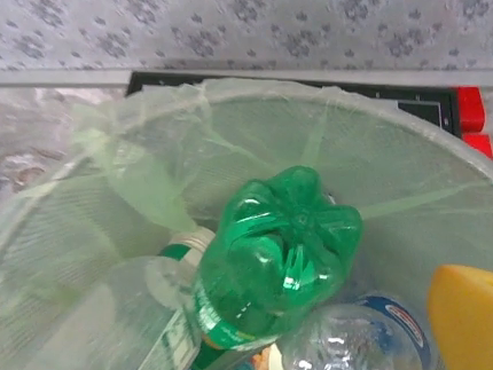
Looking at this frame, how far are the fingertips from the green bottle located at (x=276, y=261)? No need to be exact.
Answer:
My estimate: 9 cm.
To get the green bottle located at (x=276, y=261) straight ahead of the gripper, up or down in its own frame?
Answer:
Move the gripper down.
